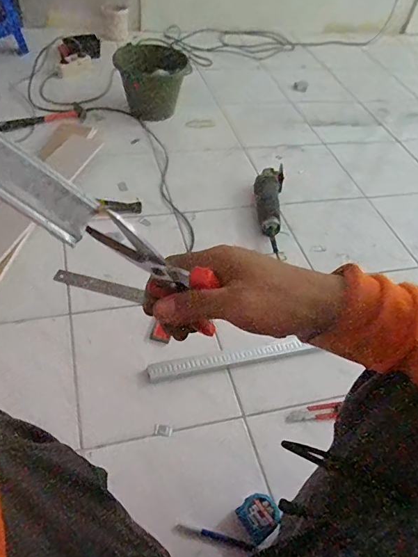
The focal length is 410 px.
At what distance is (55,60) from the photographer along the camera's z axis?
159.3 cm

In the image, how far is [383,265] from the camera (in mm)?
1094

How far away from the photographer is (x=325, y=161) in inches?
56.20

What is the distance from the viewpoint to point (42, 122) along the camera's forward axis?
136.6 cm

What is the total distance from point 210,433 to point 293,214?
2.167ft

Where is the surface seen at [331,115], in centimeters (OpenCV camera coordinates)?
(41.5, -55.0, 145.4)

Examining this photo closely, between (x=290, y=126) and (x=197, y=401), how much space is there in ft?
4.064

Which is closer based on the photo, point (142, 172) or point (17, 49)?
point (142, 172)

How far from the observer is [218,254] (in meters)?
0.322

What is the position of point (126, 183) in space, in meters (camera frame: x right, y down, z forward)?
(-0.254, -0.288, 1.259)

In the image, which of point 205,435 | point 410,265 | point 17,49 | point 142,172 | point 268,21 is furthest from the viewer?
point 268,21

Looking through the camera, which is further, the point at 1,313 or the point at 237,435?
the point at 1,313

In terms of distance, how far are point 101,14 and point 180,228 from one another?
1.284 meters

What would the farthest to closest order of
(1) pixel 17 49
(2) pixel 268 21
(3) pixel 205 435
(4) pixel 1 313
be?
(2) pixel 268 21 → (1) pixel 17 49 → (4) pixel 1 313 → (3) pixel 205 435

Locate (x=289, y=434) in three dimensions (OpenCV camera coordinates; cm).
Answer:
(14.9, 28.9, 74.0)

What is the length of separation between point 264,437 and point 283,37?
177.3cm

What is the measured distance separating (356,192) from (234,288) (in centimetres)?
123.6

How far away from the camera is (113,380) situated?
2.449ft

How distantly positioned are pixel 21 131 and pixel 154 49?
1.794ft

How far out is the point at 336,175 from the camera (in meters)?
1.434

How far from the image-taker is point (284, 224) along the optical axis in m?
1.158

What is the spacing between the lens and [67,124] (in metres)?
1.381

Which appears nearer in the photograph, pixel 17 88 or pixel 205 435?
pixel 205 435
